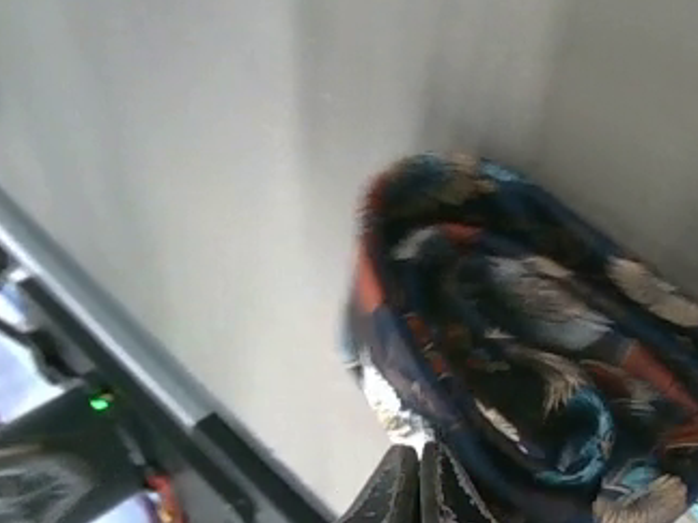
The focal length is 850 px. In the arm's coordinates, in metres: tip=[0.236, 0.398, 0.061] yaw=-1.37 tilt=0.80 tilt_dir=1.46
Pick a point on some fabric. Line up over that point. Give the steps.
Fabric: at (606, 412)
Where the gripper would land: (582, 343)
Error right in the image ~ 0.023 m
Error up in the image ~ 0.015 m (measured in the arm's xy plane; from this camera angle, the point appears below the landing spot)
Image right, in the arm's axes = (cos(yaw), sin(yaw)) = (cos(-1.37), sin(-1.37)) = (0.199, -0.980)
Image up, in the arm's axes = (-sin(yaw), cos(yaw)) = (0.980, 0.199)
Move = error right * image right + error up * image up = 0.023 * (0.199, -0.980) + 0.015 * (0.980, 0.199) = (0.019, -0.020) m
New position = tip + move = (0.236, 0.398) + (0.019, -0.020) = (0.255, 0.378) m
Length of the move = sqrt(0.019**2 + (-0.020)**2) = 0.028 m
Lined up already (within 0.02 m)? 0.028 >= 0.02, so no
